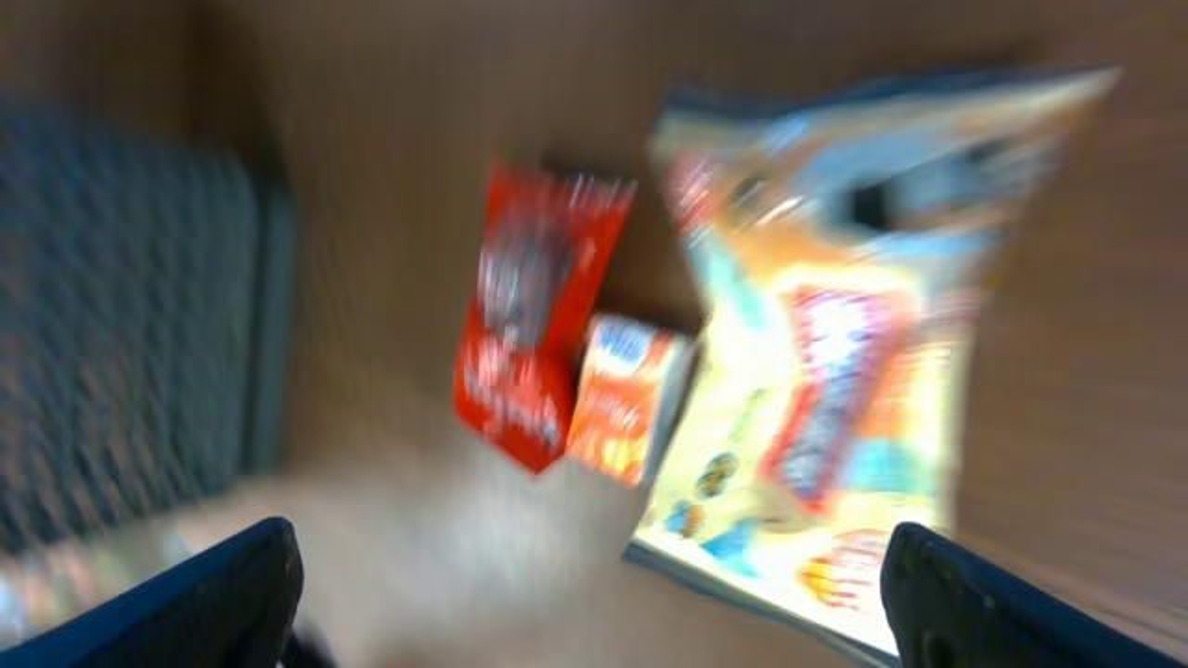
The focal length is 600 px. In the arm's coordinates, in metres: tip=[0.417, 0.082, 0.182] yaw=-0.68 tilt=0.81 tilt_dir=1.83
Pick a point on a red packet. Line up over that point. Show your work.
Red packet: pixel (554, 216)
Where the gripper would land: (862, 439)
Gap right in the image ≈ -0.165 m
Gap up in the image ≈ 0.101 m
Image right, in the arm's axes = (cos(yaw), sin(yaw)) = (cos(-0.68), sin(-0.68)) = (0.778, -0.629)
Image up, in the arm's axes = (-sin(yaw), cos(yaw)) = (0.629, 0.778)
Move = gap right × image right + gap up × image up = -0.165 × (0.778, -0.629) + 0.101 × (0.629, 0.778) = (-0.065, 0.182) m
Target = tip + move = (0.417, 0.082) + (-0.065, 0.182) = (0.352, 0.264) m
Length of the move = √((-0.065)² + 0.182²) = 0.193 m
Lined up before moving (within 0.02 m)? 0.193 ≥ 0.02, so no
